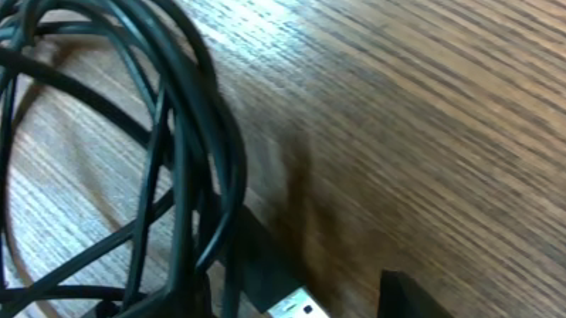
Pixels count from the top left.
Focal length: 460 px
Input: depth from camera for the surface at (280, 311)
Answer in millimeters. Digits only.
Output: 124
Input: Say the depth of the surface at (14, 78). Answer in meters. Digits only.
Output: 0.167
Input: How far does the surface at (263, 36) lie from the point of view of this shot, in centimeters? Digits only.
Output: 13.4
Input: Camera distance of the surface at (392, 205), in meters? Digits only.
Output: 0.119
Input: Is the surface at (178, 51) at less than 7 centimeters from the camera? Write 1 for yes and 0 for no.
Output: 0
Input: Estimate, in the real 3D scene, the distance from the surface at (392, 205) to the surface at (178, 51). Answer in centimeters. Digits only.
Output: 6.5
